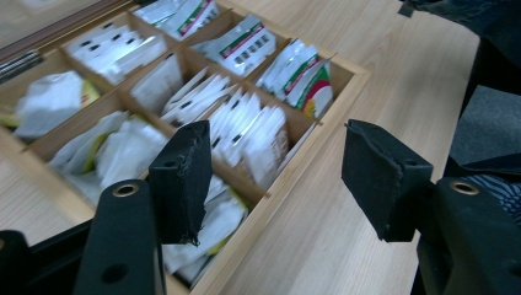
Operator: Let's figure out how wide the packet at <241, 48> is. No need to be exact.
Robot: 4 cm
